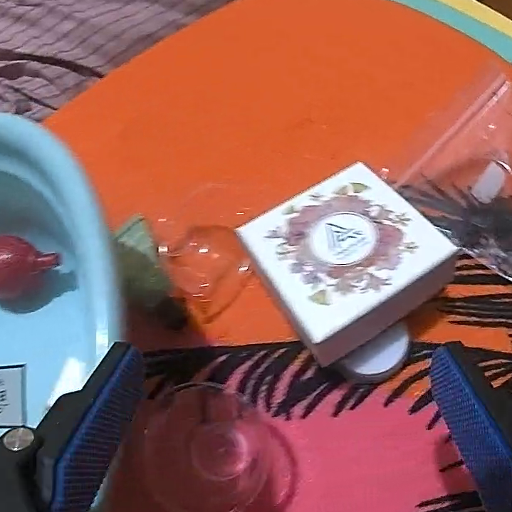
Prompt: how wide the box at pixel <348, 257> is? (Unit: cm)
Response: 7.3

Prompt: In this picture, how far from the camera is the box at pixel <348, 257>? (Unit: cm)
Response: 18.2

